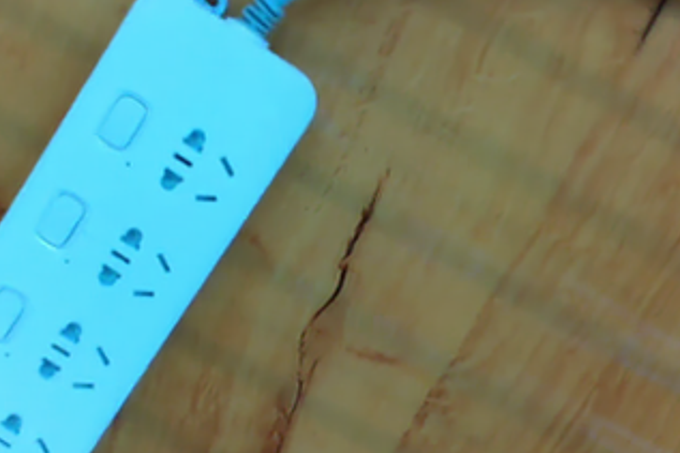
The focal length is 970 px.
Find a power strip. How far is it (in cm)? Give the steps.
Position in the image: (191, 112)
Opposite edges: (12, 204), (183, 311)
Span in pixels = sqrt((183 - 12)^2 + (311 - 204)^2) = 202 px
Physical span ≈ 7.3 cm
Distance from the camera = focal length * physical span / span in pixels = 970 * 7.3 / 202 = 35.1 cm
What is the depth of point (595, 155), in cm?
36.8
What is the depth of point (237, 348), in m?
0.388
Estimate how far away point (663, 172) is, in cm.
36.9
